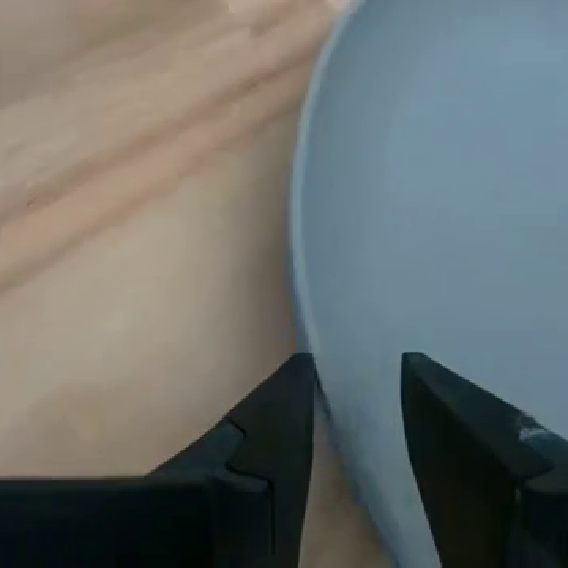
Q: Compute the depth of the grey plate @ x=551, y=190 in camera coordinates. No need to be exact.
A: 18 centimetres.
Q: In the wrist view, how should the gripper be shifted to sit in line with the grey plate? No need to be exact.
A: Right by 8 centimetres / up by 3 centimetres.
